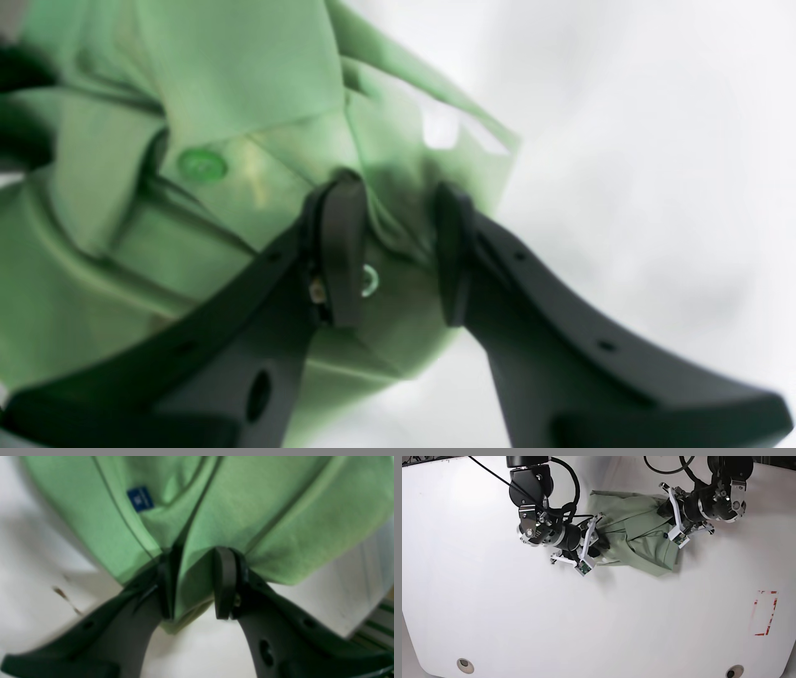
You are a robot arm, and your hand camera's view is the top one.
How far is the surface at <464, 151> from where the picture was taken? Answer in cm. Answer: ~12 centimetres.
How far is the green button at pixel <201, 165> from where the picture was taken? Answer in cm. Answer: ~12 centimetres.
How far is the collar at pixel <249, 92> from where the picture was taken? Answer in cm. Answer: ~11 centimetres.
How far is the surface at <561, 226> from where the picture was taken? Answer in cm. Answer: ~12 centimetres.
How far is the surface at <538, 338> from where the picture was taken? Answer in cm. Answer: ~6 centimetres.
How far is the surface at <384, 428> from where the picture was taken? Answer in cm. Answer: ~12 centimetres.
